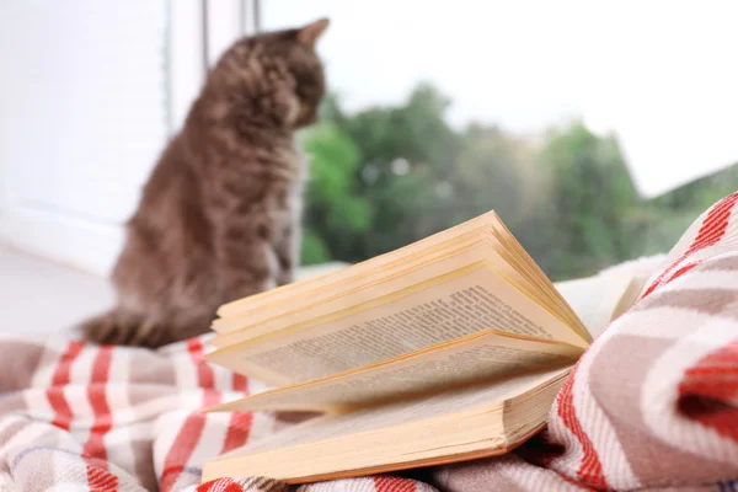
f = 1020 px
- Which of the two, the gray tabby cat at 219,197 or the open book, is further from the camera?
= gray tabby cat
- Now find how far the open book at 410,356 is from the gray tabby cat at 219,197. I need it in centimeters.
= 43.2
